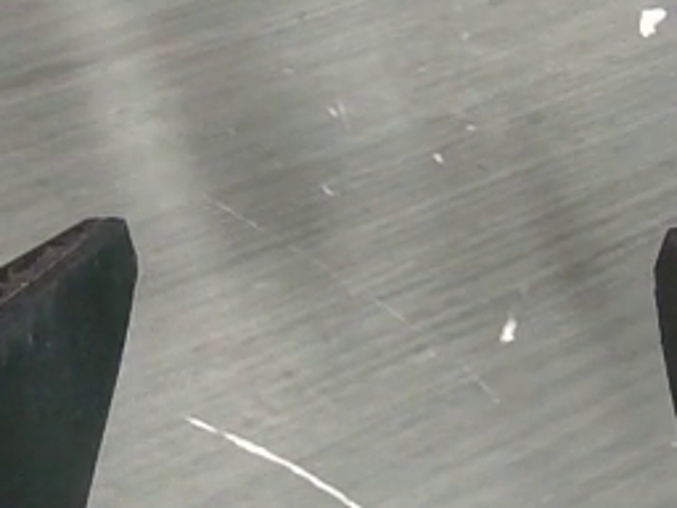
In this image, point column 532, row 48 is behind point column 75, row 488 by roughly 175 mm.
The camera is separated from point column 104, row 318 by 140 mm.
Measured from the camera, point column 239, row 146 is 288 mm away.
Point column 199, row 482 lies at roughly 298 mm from the camera.
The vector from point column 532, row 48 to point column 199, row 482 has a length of 157 mm.
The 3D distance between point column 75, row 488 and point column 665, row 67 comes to 246 mm.
